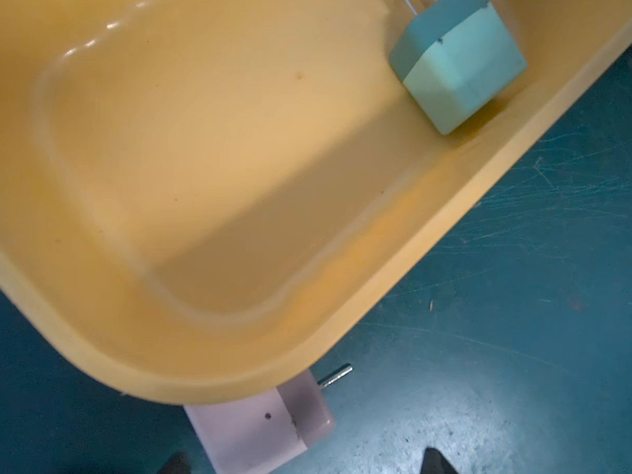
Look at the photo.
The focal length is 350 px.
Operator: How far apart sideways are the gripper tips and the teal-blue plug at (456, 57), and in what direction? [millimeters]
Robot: 61 millimeters to the right
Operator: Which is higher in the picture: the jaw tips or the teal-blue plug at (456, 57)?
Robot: the teal-blue plug at (456, 57)
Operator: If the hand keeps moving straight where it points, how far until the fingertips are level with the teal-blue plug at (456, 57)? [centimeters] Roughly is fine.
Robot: 10 centimeters
